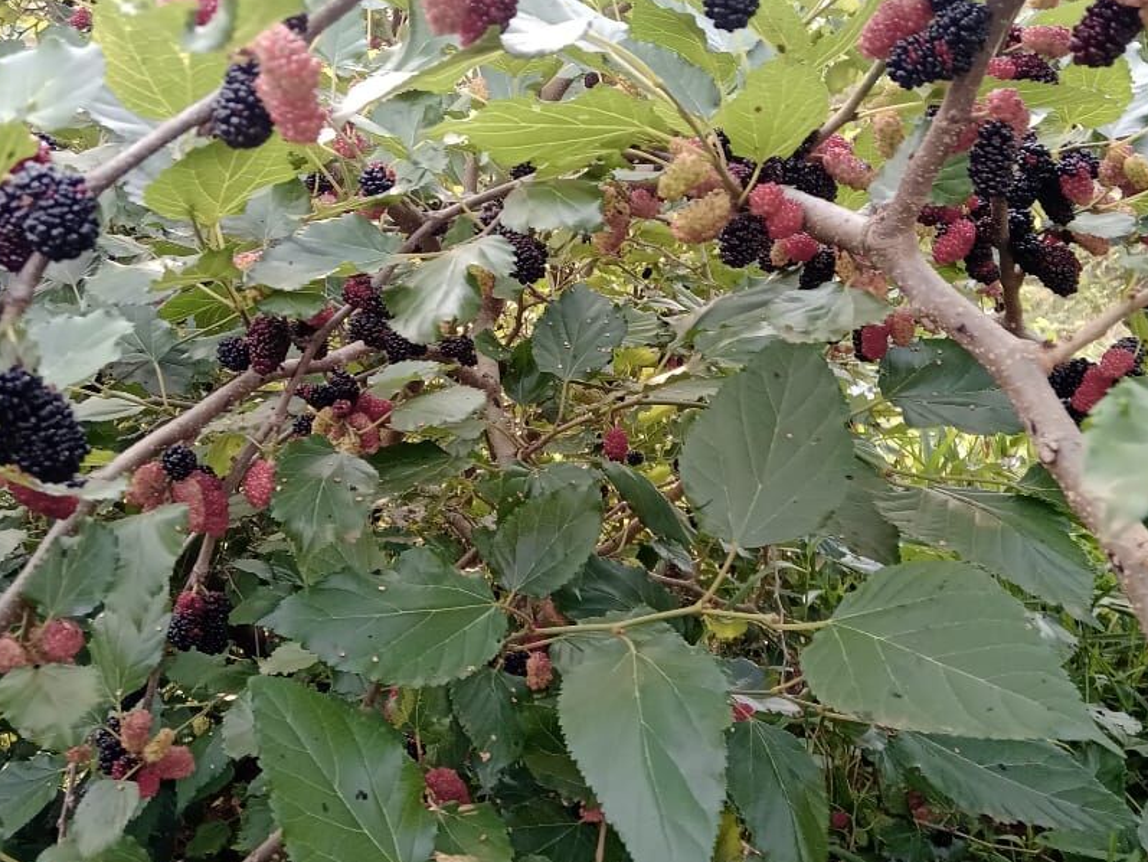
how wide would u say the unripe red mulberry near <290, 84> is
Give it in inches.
about 0.5 in
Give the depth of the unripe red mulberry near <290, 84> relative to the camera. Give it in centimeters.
about 23.1 cm
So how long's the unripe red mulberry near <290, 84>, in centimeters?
about 2.5 cm
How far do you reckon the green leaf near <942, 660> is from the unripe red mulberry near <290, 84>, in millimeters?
about 218 mm
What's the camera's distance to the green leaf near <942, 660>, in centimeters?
about 30.0 cm
